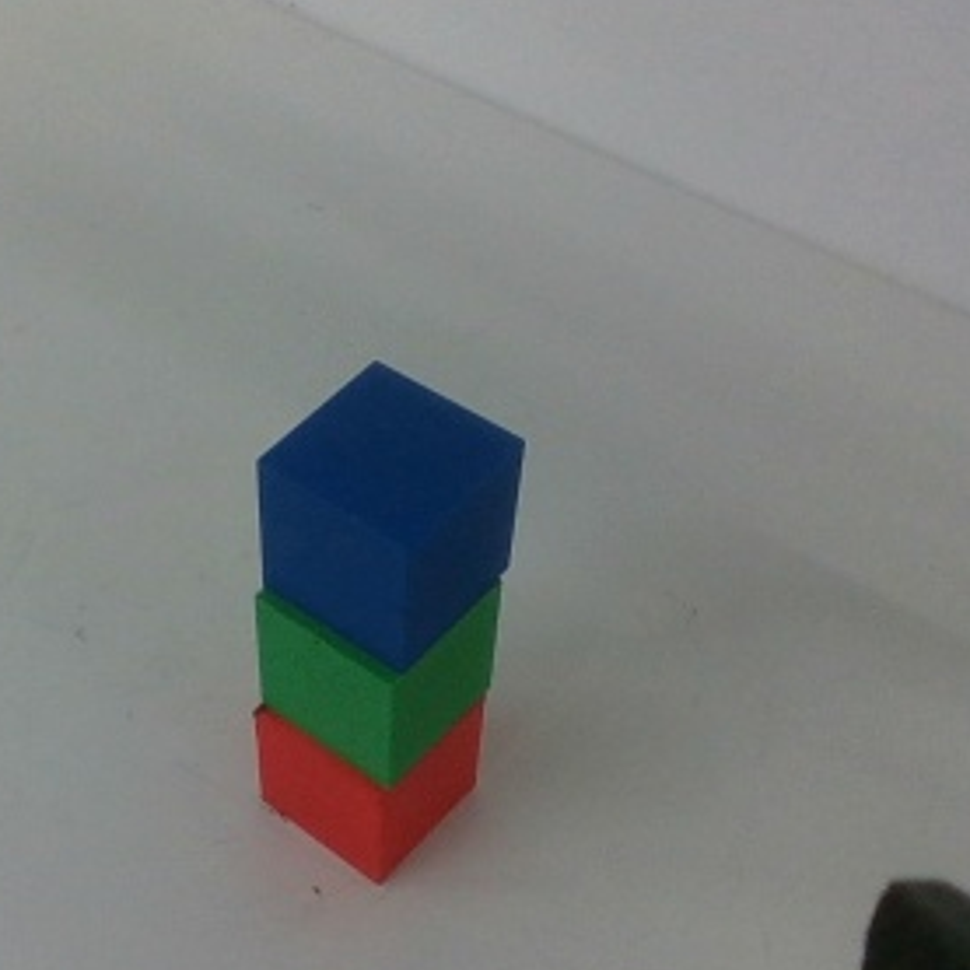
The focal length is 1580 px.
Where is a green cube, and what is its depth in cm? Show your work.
Pixel: (372, 709)
Edges: (266, 691), (490, 684)
Apparent span = √((490 − 266)² + (691 − 684)²) = 224 px
Physical span ≈ 6.5 cm
Depth = focal length × physical span / apparent span = 1580 × 6.5 / 224 = 45.8 cm
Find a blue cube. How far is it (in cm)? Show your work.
Pixel: (390, 477)
Edges: (315, 619), (453, 404)
Apparent span = √((453 − 315)² + (619 − 404)²) = 255 px
Physical span ≈ 6.8 cm
Depth = focal length × physical span / apparent span = 1580 × 6.8 / 255 = 42.1 cm
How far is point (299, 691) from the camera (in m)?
0.45
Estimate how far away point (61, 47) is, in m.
0.79
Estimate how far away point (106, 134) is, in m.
0.74
